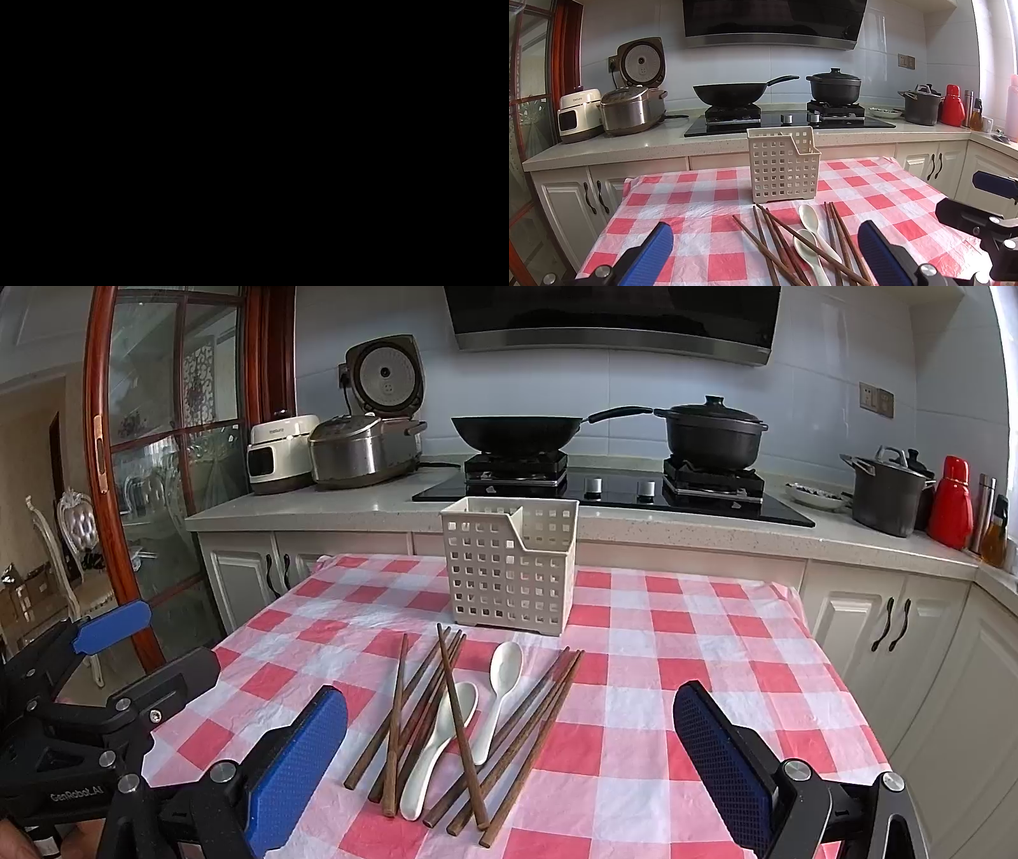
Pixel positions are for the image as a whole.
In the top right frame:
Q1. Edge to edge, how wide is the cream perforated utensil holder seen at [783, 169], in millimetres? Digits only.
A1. 145

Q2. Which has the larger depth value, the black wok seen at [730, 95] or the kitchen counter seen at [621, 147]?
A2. black wok

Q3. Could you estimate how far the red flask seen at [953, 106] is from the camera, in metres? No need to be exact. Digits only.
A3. 0.89

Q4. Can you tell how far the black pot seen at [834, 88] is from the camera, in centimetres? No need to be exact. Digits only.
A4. 85

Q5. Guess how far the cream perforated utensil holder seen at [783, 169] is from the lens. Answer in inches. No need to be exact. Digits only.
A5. 18

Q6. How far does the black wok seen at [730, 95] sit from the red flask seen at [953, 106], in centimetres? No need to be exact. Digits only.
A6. 117

